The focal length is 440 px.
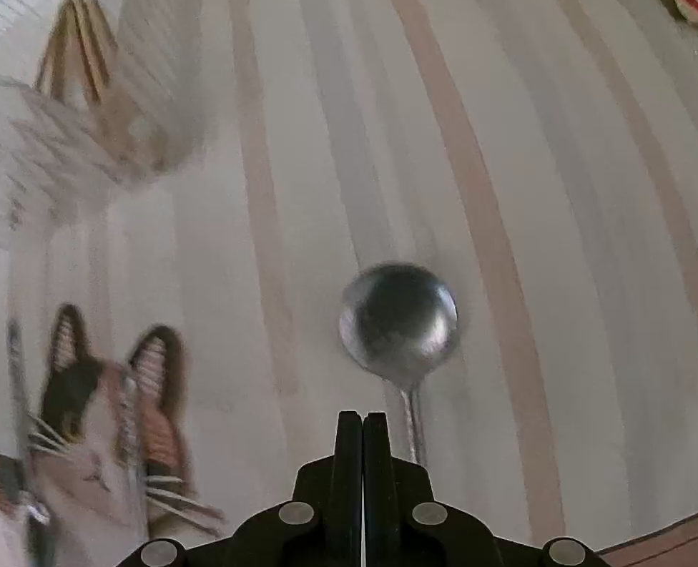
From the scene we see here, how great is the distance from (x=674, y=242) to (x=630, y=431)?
0.08 metres

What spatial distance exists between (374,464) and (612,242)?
12.6cm

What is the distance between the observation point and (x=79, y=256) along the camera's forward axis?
0.669 feet

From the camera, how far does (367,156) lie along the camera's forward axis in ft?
0.58

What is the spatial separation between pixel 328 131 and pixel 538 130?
0.291 feet

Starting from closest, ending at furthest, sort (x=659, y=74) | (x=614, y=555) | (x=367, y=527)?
(x=367, y=527), (x=614, y=555), (x=659, y=74)

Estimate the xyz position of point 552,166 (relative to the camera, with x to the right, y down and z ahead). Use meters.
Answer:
(0.081, -0.048, 0.159)

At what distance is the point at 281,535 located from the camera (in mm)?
67

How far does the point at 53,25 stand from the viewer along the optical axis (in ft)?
0.89

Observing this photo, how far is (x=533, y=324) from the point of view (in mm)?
150

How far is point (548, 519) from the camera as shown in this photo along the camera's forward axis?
0.442ft

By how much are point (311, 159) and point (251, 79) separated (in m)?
0.06

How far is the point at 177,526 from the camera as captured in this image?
0.539 feet

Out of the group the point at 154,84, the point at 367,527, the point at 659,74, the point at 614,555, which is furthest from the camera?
the point at 154,84

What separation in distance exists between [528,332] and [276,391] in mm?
98

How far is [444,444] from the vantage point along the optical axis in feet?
0.49

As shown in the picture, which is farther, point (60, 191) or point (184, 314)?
point (60, 191)

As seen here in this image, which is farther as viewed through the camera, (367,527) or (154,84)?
(154,84)

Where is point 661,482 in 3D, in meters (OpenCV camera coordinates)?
(0.121, 0.076, 0.126)

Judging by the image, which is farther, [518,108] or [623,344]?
[518,108]

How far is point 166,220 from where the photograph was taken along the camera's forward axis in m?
0.19

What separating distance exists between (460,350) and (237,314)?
9.0cm

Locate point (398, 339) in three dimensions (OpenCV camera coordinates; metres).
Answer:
(0.018, 0.020, 0.155)
